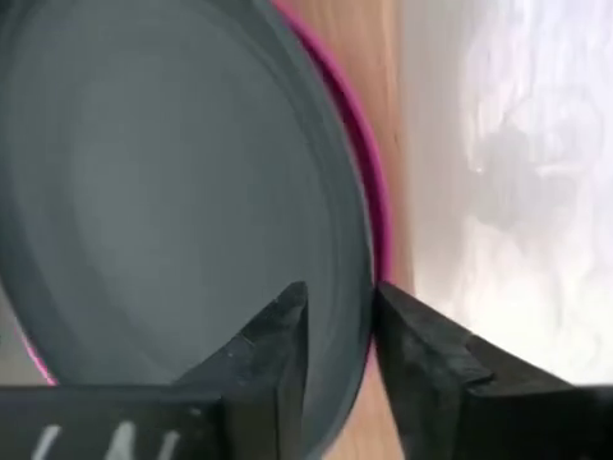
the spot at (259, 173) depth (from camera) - 14.9 centimetres
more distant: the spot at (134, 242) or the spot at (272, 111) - the spot at (134, 242)
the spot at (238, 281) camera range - 16.0 centimetres
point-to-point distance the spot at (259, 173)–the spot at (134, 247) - 7.2 centimetres
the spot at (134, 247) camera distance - 18.1 centimetres
